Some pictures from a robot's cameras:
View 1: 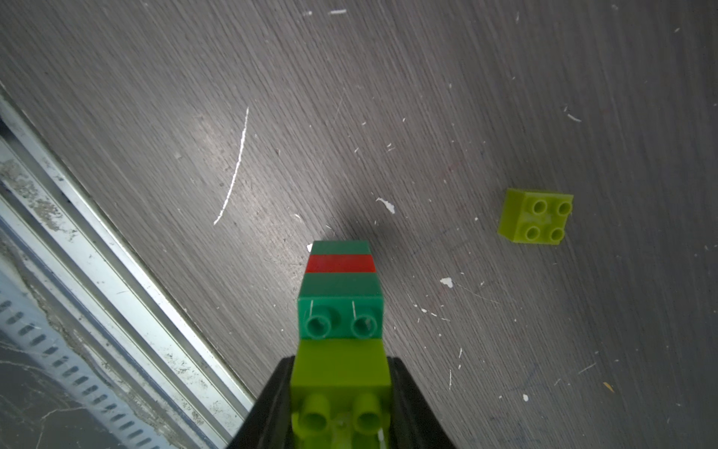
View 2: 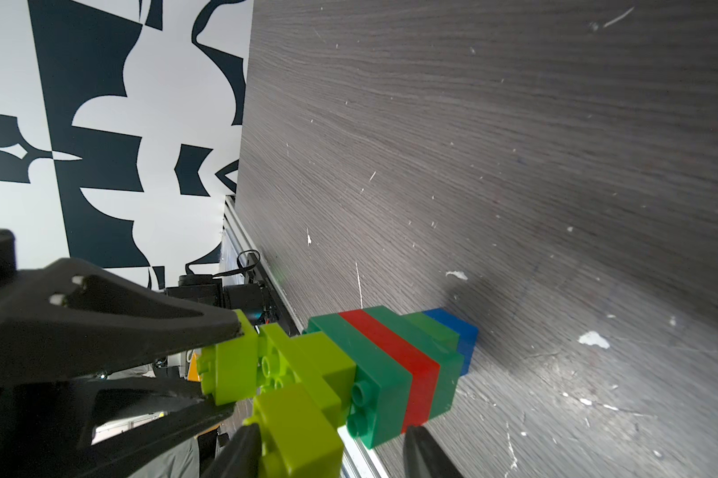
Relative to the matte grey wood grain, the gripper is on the left.
